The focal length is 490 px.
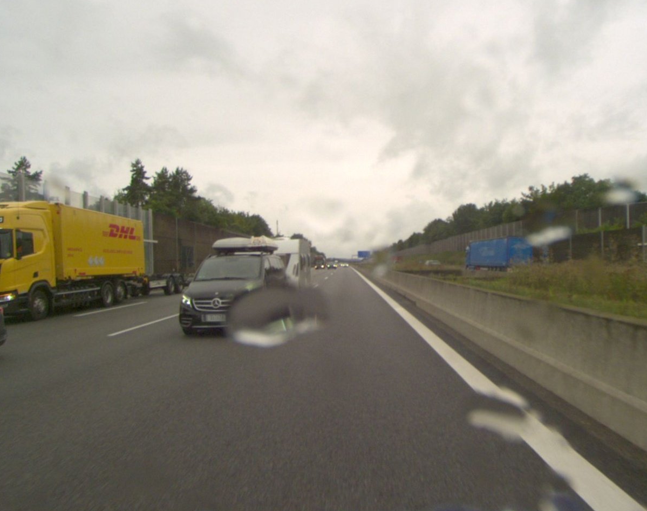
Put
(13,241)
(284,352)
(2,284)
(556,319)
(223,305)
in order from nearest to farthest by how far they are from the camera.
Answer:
(556,319) < (284,352) < (223,305) < (2,284) < (13,241)

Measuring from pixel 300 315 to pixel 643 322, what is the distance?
35.3ft

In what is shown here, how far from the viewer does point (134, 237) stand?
2374cm

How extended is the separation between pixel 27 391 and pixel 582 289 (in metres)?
9.04

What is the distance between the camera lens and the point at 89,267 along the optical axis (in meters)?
19.5

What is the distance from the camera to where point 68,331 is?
14038mm

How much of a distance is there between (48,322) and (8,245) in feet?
10.2

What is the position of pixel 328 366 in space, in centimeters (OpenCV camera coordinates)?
(10, 177, 771)

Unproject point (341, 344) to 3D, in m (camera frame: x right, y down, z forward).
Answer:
(0.39, 1.80, 9.85)

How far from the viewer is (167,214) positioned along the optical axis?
43439mm

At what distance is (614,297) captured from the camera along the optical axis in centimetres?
736

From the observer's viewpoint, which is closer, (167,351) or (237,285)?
(167,351)

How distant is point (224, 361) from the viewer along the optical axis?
28.0ft

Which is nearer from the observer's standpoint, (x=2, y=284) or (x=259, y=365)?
(x=259, y=365)

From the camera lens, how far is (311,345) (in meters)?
9.73

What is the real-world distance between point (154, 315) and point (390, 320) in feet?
28.9

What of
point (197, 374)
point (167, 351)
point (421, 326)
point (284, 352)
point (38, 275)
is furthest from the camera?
point (38, 275)

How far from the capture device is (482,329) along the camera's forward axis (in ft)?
27.4

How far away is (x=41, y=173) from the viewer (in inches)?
2601

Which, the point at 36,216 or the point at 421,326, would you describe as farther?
the point at 36,216

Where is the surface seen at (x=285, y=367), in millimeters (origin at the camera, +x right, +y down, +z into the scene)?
(-583, 1791, 7805)

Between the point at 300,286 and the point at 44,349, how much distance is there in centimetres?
822

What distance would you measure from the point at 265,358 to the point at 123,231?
16.5m
